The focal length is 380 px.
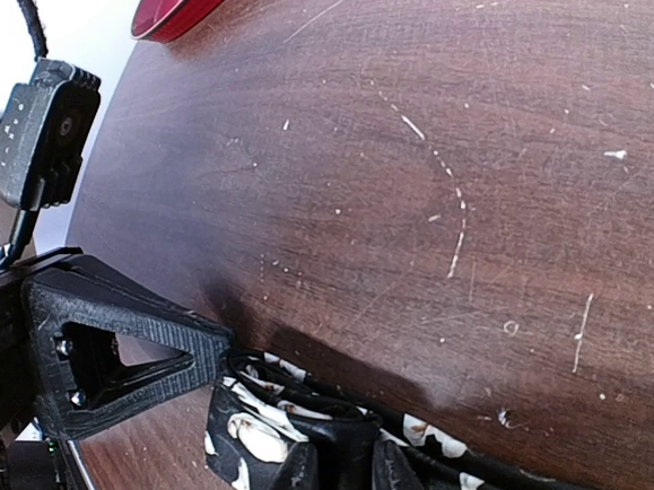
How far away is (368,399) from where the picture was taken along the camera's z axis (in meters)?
0.103

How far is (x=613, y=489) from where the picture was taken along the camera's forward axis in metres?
0.056

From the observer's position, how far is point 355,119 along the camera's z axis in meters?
0.130

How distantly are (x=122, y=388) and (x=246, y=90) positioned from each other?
0.489 feet

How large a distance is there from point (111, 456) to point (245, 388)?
199 mm

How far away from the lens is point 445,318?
0.094 metres

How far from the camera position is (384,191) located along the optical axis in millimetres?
116

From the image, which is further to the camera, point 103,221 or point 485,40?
point 103,221

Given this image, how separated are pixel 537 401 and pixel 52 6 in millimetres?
589

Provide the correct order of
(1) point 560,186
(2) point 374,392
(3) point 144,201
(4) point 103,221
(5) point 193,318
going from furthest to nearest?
(4) point 103,221 > (3) point 144,201 > (5) point 193,318 > (2) point 374,392 > (1) point 560,186

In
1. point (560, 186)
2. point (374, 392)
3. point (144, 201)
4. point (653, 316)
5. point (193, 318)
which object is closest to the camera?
point (653, 316)

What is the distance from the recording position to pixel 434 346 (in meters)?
0.095

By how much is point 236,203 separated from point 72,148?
0.242ft

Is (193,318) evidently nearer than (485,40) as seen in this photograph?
No

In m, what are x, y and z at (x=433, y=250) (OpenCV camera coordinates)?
(0.029, 0.001, 0.101)

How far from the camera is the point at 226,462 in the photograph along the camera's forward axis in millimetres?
105

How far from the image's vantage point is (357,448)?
3.28 inches

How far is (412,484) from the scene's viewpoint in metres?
0.067

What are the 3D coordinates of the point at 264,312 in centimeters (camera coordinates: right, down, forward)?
(-2.3, 2.4, 13.7)

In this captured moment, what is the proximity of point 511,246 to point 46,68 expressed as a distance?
158 millimetres

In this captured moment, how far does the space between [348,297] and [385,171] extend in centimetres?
4.1

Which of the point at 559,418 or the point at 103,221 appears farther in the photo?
the point at 103,221

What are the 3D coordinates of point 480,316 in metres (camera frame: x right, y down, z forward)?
(0.038, 0.018, 0.089)
